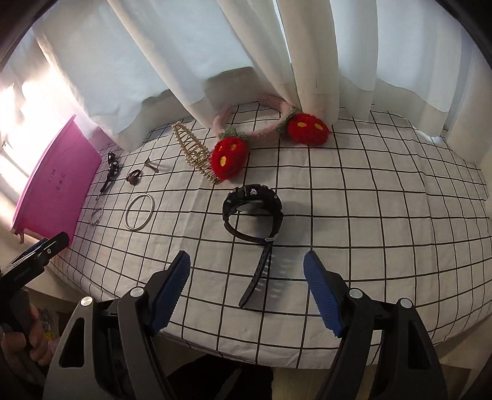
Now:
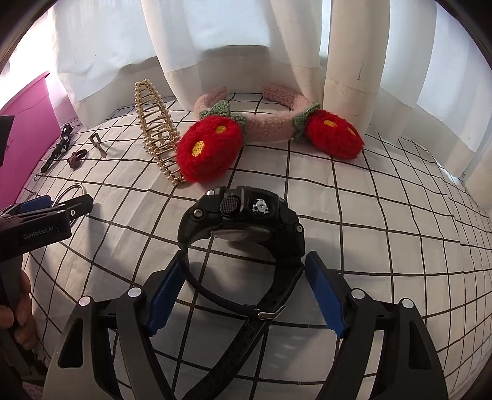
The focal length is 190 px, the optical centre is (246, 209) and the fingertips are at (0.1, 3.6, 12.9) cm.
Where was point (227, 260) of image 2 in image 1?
[248, 217]
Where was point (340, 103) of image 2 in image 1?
[309, 105]
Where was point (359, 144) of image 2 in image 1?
[325, 133]
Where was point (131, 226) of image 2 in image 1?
[194, 210]
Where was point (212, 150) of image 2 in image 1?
[231, 161]
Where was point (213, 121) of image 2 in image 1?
[228, 142]
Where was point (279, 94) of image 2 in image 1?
[270, 102]
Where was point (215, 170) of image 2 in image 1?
[235, 171]
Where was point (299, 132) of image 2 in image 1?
[282, 134]
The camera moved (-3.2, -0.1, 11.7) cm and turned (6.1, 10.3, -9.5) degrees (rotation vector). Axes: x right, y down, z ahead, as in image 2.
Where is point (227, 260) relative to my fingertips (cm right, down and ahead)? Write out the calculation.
Match in image 1: (248, 217)
Lens distortion: small
Without the rotation = (248, 217) rotated by (-6.1, -10.3, 9.5) degrees = (210, 235)
Disparity in y = 235 - 260 = -25 px
Pixels from centre = 235 - 209 = 26 px
Depth = (focal length * move down - pixels from centre * move ahead) / disparity = (190 * (-0.1) - 26 * 11.7) / (-25) = (-19 - 304.2) / (-25) = -323.2 / (-25) = 12.9 cm
Right of the camera = (x - centre x) * depth / focal length = (227 - 246) * 12.9 / 190 = -1.3 cm
Down from the camera = (y - centre y) * depth / focal length = (260 - 209) * 12.9 / 190 = 3.5 cm
Offset = (right, down, depth) - fingertips = (-1.3, 3.5, 12.9) - (0.1, 3.6, 12.9) = (-1.4, -0.1, 0.0) cm
Would the fingertips close on that exact spot? yes
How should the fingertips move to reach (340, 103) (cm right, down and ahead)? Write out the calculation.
Match in image 1: (309, 105)
Lens distortion: too large to triangulate
Estimated depth ~ 17.3 cm
Right of the camera ~ 10.7 cm
Down from the camera ~ -12.1 cm
Offset = (right, down, depth) - fingertips = (10.7, -12.1, 17.3) - (0.1, 3.6, 12.9) = (10.6, -15.7, 4.4) cm
Would the fingertips close on that exact spot? no
